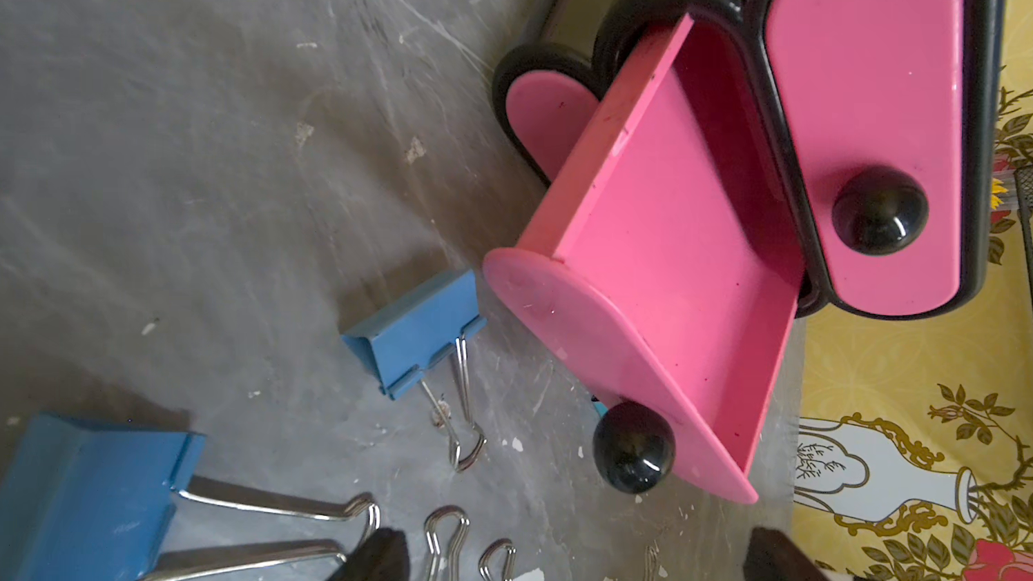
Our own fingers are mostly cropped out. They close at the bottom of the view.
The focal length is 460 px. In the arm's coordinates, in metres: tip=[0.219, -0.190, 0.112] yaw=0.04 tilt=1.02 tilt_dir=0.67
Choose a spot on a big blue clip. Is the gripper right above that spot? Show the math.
Big blue clip: at (59, 559)
Where the gripper would land: (326, 462)
Offset right in the image ≈ -0.064 m
Offset up in the image ≈ -0.001 m
Image right, in the arm's axes = (cos(yaw), sin(yaw)) = (cos(0.04), sin(0.04)) = (0.999, 0.040)
Image up, in the arm's axes = (-sin(yaw), cos(yaw)) = (-0.040, 0.999)
Move = offset right × image right + offset up × image up = -0.064 × (0.999, 0.040) + (-0.001) × (-0.040, 0.999) = (-0.064, -0.004) m
Goal = tip + move = (0.219, -0.190) + (-0.064, -0.004) = (0.155, -0.194) m
Distance to move = √((-0.064)² + (-0.004)²) = 0.064 m
Lined up (within 0.02 m)? 0.064 ≥ 0.02, so no
